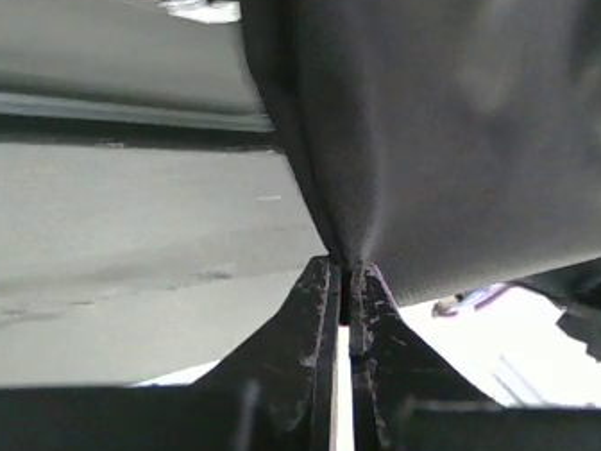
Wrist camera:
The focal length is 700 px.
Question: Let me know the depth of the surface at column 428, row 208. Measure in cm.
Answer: Depth: 21.1 centimeters.

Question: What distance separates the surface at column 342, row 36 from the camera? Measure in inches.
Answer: The surface at column 342, row 36 sits about 7.1 inches away.

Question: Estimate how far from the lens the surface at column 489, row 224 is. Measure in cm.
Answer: That's 23.2 centimeters.

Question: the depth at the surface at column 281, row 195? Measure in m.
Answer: Depth: 0.273 meters.

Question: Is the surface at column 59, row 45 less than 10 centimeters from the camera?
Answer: no

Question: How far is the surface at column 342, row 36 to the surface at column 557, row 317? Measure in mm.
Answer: I'd say 329 millimeters.

